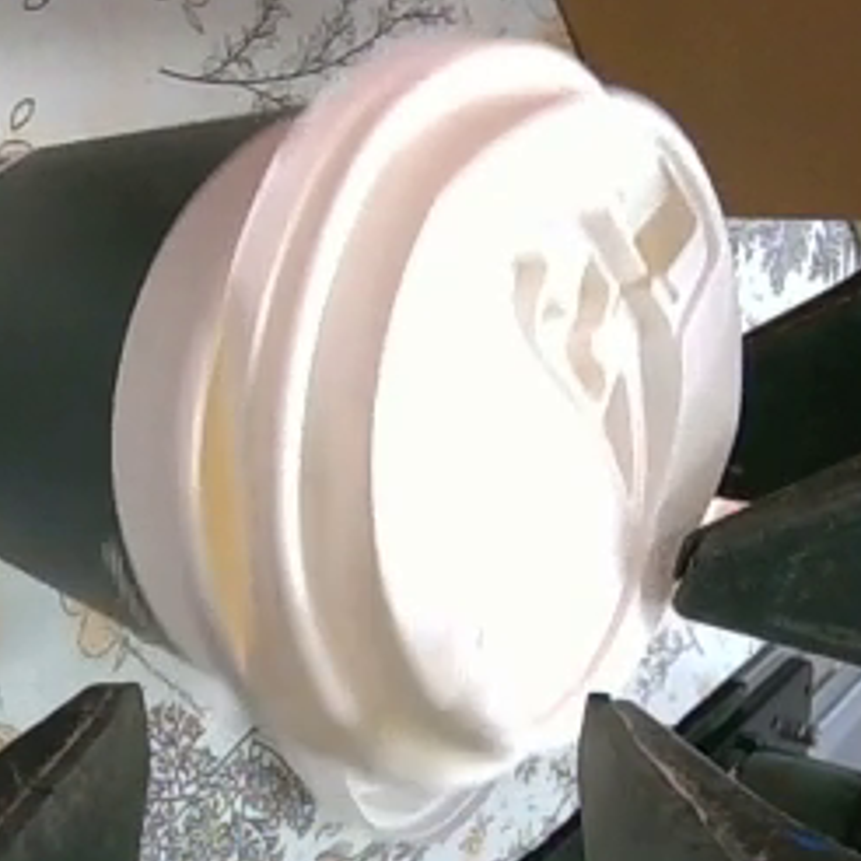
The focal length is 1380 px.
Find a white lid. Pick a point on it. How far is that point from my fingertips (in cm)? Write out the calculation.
Where the fingertips would meet: at (362, 721), depth: about 14.9 cm
White lid: at (484, 351), depth: about 14.6 cm
Ahead = object depth - fingertip depth = 14.6 - 14.9 = -0.3 cm
Right of the fingertips: about 1.3 cm
Down from the fingertips: about -4.0 cm
Straight-line distance = sqrt(ahead^2 + right^2 + down^2) = sqrt((-0.3)^2 + 1.3^2 + (-4.0)^2) = 4.2 cm
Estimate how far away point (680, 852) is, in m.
0.101
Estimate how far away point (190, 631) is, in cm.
15.5
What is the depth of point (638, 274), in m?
0.170
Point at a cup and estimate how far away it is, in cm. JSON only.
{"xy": [351, 386], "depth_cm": 13.4}
